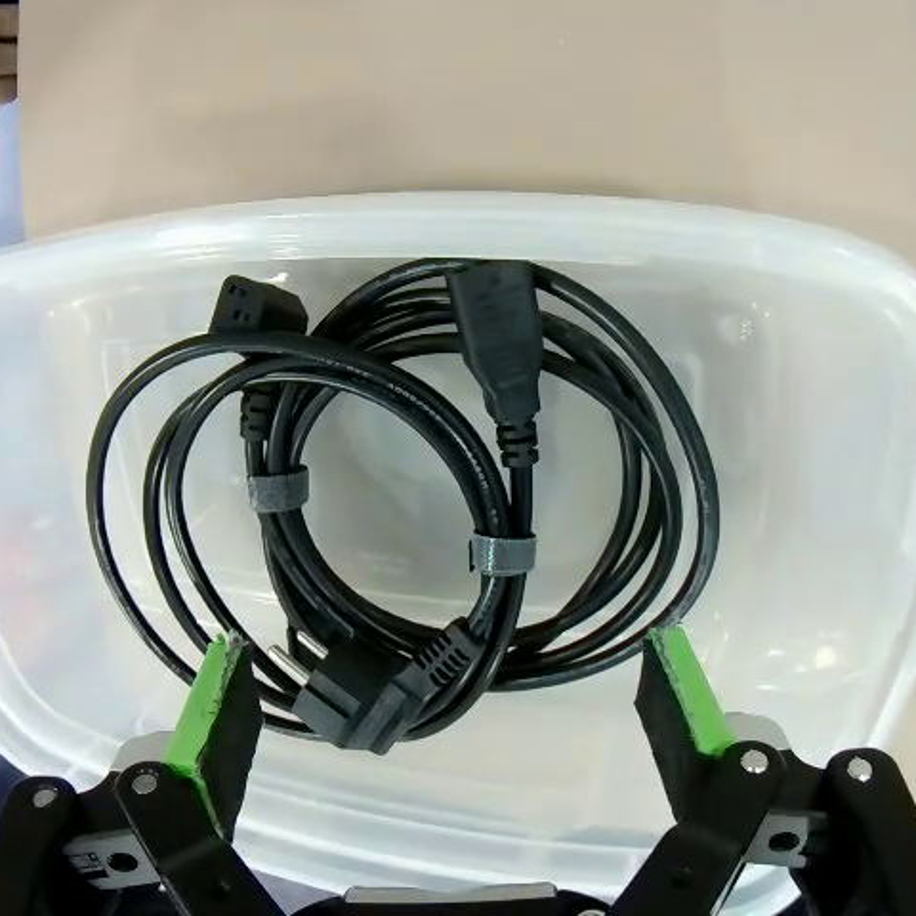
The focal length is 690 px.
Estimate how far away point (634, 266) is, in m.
0.212
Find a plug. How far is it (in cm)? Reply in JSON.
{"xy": [495, 306], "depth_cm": 18.1}
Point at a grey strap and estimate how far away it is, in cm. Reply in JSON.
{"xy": [495, 554], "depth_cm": 20.4}
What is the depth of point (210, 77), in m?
0.221
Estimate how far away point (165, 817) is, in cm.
8.5
